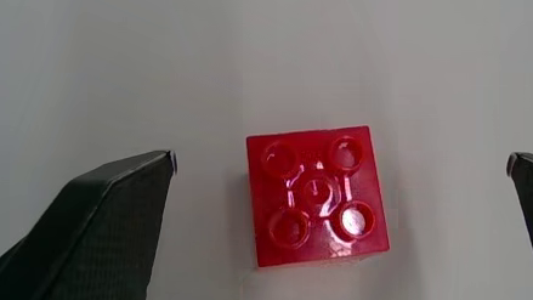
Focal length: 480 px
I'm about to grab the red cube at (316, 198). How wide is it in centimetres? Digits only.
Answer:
2.9
